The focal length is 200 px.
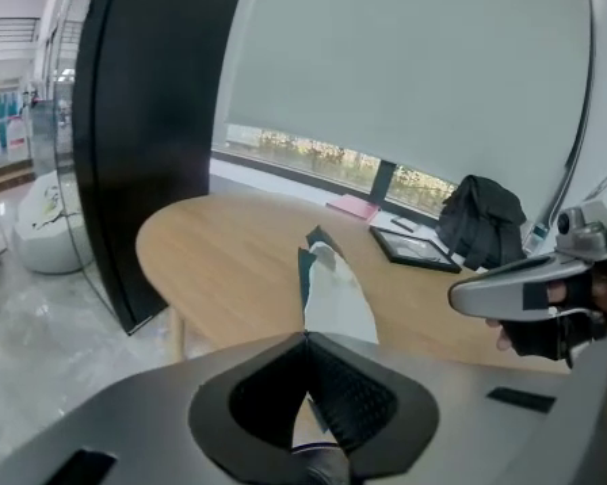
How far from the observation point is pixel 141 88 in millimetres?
306

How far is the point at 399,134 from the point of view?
2.441ft

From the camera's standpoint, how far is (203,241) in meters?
0.31

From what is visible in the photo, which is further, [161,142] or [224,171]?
[224,171]

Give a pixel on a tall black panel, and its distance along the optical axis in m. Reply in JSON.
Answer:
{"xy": [141, 118], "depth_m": 0.342}

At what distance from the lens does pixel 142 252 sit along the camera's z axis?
0.25m

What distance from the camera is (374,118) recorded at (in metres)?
0.74

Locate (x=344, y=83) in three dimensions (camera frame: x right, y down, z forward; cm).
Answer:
(17.2, -66.7, 71.1)

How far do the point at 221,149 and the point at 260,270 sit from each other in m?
1.16

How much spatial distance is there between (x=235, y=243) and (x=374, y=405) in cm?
31.0

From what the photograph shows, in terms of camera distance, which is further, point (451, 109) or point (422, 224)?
point (422, 224)

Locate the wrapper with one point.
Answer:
[332,294]

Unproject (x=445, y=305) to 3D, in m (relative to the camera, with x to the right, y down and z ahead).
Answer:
(0.240, 0.109, 0.300)

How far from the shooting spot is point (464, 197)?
677mm

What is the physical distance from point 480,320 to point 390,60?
94.2cm

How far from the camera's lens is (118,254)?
0.42 m

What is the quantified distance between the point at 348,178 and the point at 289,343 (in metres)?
1.06

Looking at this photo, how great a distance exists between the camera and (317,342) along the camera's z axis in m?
0.10

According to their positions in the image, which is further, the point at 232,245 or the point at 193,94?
the point at 193,94
